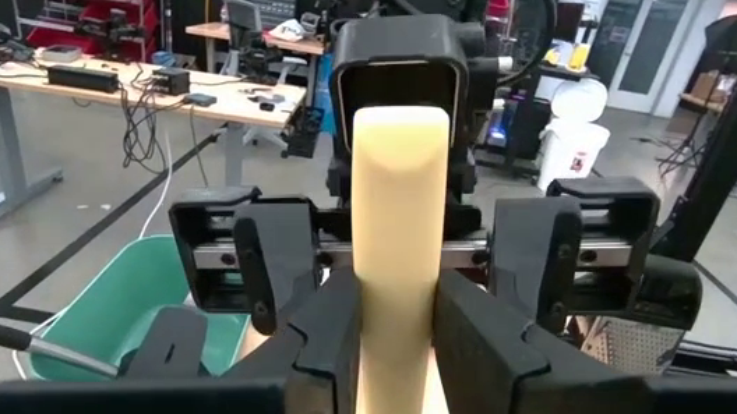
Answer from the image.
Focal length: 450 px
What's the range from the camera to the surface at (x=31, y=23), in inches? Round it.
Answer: 165 in
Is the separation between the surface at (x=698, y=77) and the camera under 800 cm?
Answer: yes
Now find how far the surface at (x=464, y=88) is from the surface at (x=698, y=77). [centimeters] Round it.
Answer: 605 cm
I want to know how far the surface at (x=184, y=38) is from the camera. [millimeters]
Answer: 4437 mm
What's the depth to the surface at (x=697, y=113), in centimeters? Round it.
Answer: 509 cm
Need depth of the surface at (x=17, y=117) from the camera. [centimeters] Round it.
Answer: 343 cm
